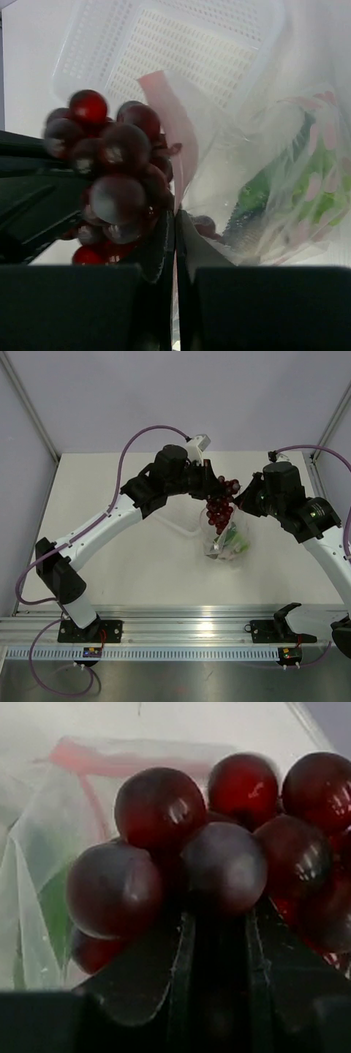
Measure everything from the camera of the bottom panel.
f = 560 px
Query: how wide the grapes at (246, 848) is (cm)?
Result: Approximately 2cm.
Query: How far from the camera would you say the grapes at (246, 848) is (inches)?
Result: I'd say 5in.
